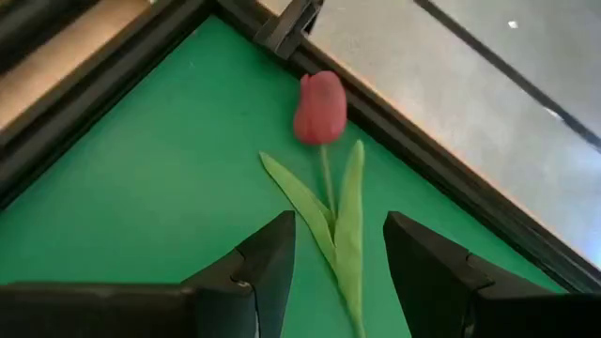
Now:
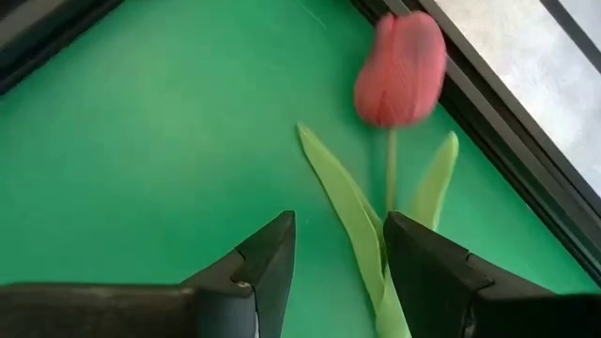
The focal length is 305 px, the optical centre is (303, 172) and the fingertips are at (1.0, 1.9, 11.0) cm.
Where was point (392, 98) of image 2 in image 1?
[316, 125]
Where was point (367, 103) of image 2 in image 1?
[302, 131]
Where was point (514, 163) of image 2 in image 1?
[406, 152]
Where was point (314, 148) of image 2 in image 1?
[271, 166]
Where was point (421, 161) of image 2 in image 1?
[342, 161]
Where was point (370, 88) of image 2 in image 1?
[301, 121]
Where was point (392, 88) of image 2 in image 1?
[315, 119]
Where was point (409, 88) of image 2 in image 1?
[325, 117]
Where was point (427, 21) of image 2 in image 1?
[330, 76]
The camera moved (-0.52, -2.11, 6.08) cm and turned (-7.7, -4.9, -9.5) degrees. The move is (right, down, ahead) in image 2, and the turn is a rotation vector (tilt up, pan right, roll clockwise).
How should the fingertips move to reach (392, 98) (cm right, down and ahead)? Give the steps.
Same point in image 1: (316, 125)
Lens distortion: small
Corrected for the turn = (316, 125) rotated by (7.7, 4.9, 9.5) degrees = (354, 87)
Disparity in x = 354 − 392 = -38 px
Pixels from centre = 354 − 303 = 51 px
Depth = (focal length × move right − pixels from centre × move ahead) / disparity = (305 × (-0.52) − 51 × 6.08) / (-38) = (-158.6 − 310.08) / (-38) = -468.68 / (-38) = 12.3 cm
Right of the camera = (x − centre x) × depth / focal length = (392 − 303) × 12.3 / 305 = 3.6 cm
Down from the camera = (y − centre y) × depth / focal length = (98 − 172) × 12.3 / 305 = -3.0 cm
From the fingertips = (right, down, depth) − fingertips = (3.6, -3.0, 12.3) − (1.0, 1.9, 11.0) = (2.6, -4.9, 1.3) cm
Between the fingers? no
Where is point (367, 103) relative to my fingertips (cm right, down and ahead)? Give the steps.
Same point in image 1: (302, 131)
Lens distortion: small
Corrected for the turn = (302, 131) rotated by (7.7, 4.9, 9.5) degrees = (339, 91)
Disparity in x = 339 − 367 = -28 px
Pixels from centre = 339 − 303 = 36 px
Depth = (focal length × move right − pixels from centre × move ahead) / disparity = (305 × (-0.52) − 36 × 6.08) / (-28) = (-158.6 − 218.88) / (-28) = -377.48 / (-28) = 13.5 cm
Right of the camera = (x − centre x) × depth / focal length = (367 − 303) × 13.5 / 305 = 2.8 cm
Down from the camera = (y − centre y) × depth / focal length = (103 − 172) × 13.5 / 305 = -3.1 cm
From the fingertips = (right, down, depth) − fingertips = (2.8, -3.1, 13.5) − (1.0, 1.9, 11.0) = (1.8, -5.0, 2.5) cm
Between the fingers? no
